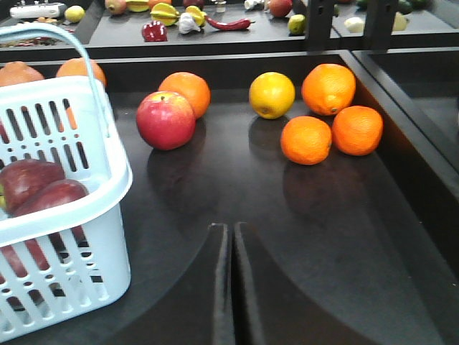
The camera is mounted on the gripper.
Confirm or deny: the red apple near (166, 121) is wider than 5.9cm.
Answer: yes
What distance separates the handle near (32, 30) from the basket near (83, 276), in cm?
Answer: about 21.0cm
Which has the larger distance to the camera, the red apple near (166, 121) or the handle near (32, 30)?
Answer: the red apple
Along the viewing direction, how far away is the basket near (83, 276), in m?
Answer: about 0.317m
